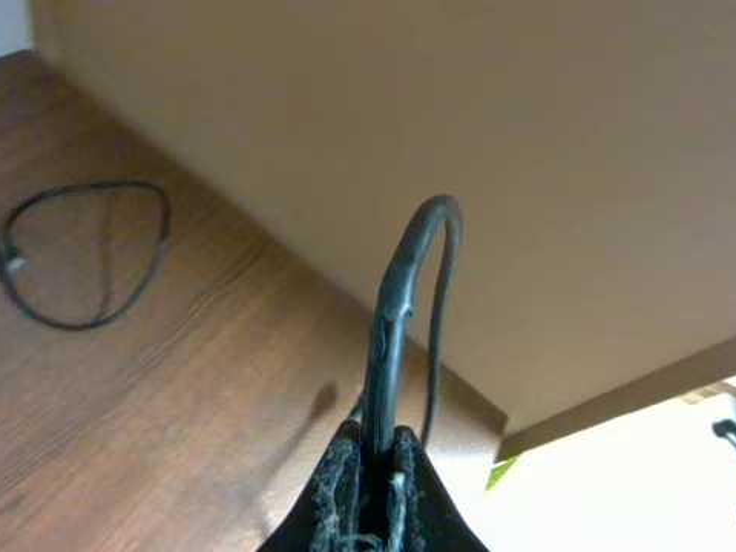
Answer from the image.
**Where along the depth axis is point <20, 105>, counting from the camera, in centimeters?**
about 61.7 centimeters

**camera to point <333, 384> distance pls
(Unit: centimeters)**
about 59.0 centimeters

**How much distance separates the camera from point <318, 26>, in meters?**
about 0.458 meters

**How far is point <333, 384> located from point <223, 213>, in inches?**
about 10.4 inches

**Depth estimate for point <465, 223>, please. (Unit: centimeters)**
about 50.9 centimeters

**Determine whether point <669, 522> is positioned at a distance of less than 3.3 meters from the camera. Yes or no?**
yes

